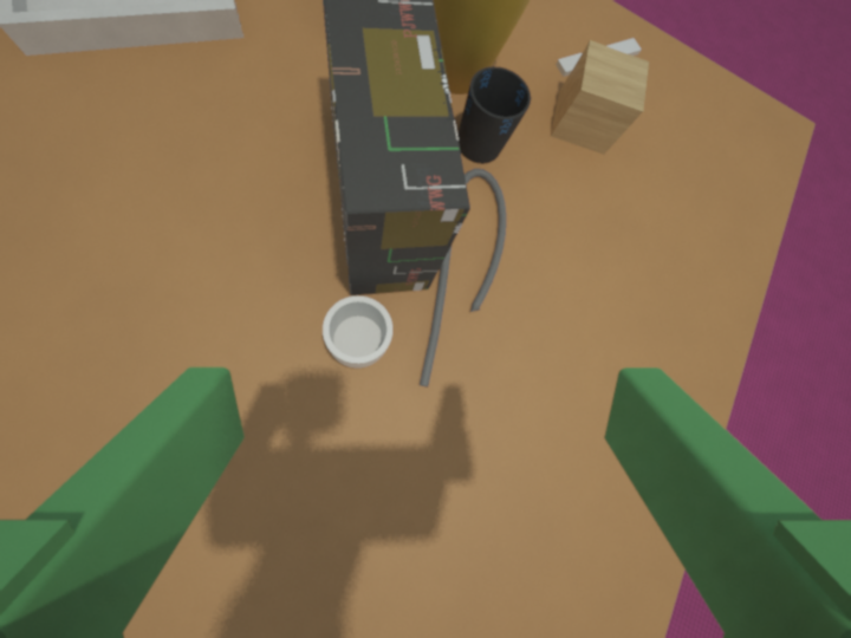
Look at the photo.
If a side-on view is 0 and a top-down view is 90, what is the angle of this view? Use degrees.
73 deg.
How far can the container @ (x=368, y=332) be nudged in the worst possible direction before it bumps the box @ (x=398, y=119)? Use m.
0.01 metres.
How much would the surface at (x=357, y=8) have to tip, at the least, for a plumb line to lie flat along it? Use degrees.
90 deg.
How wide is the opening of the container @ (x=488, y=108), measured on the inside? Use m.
0.04 metres.
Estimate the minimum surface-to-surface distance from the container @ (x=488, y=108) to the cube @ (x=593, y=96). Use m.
0.04 metres.
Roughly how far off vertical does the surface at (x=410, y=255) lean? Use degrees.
0 deg.
